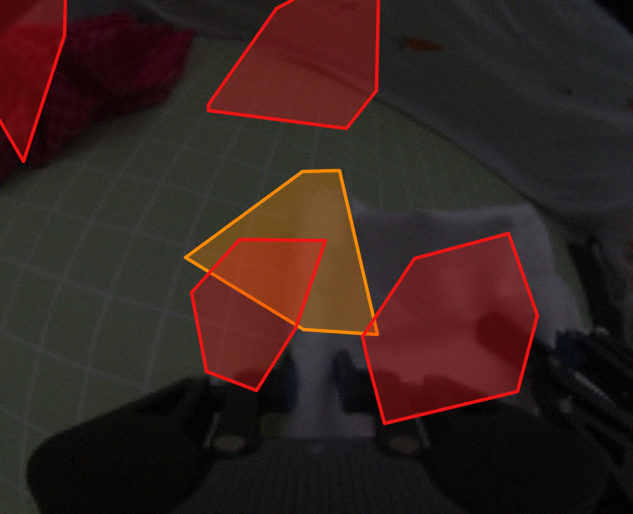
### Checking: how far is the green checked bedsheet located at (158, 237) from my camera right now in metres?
0.177 meters

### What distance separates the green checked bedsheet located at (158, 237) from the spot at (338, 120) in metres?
0.258 meters

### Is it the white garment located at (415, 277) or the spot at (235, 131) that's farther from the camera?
The spot at (235, 131)

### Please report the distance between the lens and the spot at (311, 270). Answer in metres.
0.154 meters

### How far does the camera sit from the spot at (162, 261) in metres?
0.172 meters

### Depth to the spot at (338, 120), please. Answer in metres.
0.318 meters

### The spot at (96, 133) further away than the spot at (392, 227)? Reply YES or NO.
YES

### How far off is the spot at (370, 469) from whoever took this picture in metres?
0.053 meters

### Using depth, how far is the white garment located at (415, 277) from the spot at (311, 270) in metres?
0.054 meters

